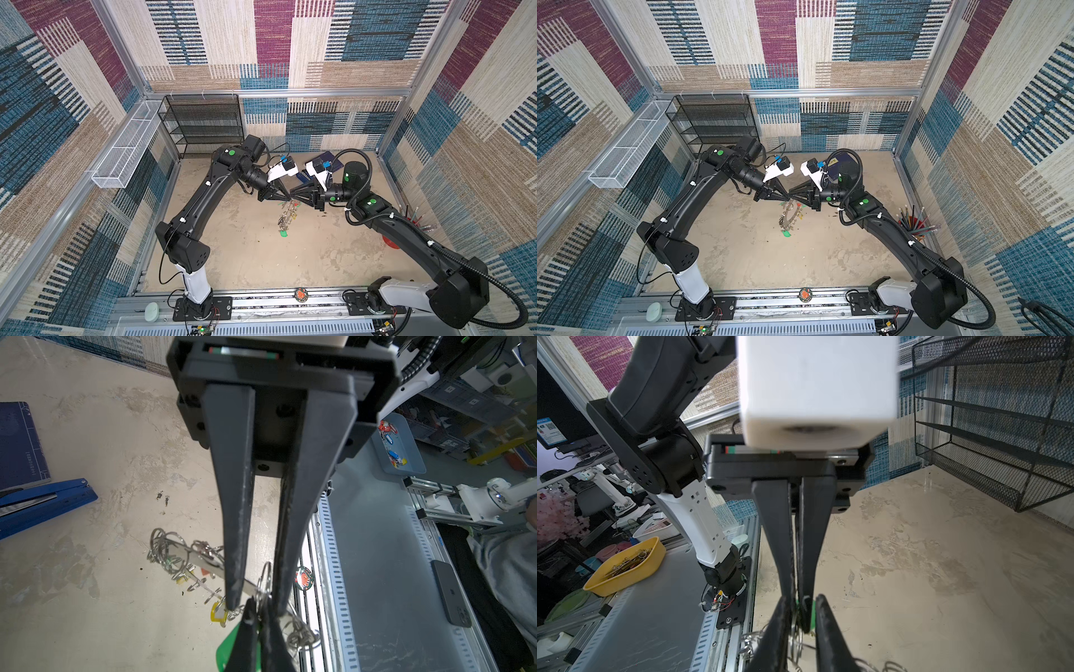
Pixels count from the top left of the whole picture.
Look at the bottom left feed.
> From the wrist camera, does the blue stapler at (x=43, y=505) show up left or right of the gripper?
left
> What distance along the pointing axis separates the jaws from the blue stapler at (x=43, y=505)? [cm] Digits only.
21.6
